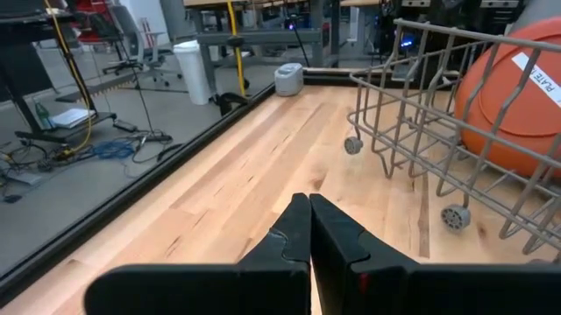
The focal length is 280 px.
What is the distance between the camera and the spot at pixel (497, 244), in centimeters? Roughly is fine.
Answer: The spot at pixel (497, 244) sits about 29 cm away.
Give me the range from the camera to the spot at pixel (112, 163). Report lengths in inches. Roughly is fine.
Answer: The camera is 83 in from the spot at pixel (112, 163).
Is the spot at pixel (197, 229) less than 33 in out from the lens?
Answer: yes
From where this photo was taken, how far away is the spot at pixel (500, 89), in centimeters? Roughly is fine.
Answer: The spot at pixel (500, 89) sits about 33 cm away.
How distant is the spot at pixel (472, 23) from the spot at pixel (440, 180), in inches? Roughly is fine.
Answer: That's roughly 12 in.
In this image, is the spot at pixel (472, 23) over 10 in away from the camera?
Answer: yes
